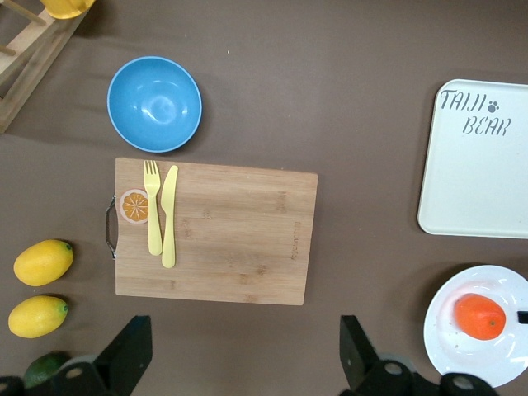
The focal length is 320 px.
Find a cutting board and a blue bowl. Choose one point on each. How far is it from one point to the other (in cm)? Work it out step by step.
Cutting board: at (244, 219), depth ≈ 54.1 cm
Blue bowl: at (154, 99), depth ≈ 49.6 cm
Difference across the image ≈ 23.3 cm
Depth difference = 54.1 - 49.6 = 4.5 cm
Total distance = √(difference across the image² + depth difference²) = √(23.3² + 4.5²) = 23.7 cm
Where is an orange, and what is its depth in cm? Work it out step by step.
Location: (479, 317)
Edge pixels: (472, 336), (486, 297)
Span in the image = √((486 - 472)² + (336 - 297)²) = 41 px
Physical span ≈ 7.5 cm
Distance = focal length · physical span / span in the image = 320 · 7.5 / 41 = 58.5 cm
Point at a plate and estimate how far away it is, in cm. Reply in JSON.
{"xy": [497, 360], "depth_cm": 63.6}
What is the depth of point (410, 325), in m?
0.61
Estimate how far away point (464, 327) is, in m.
0.59
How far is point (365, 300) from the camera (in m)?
0.60
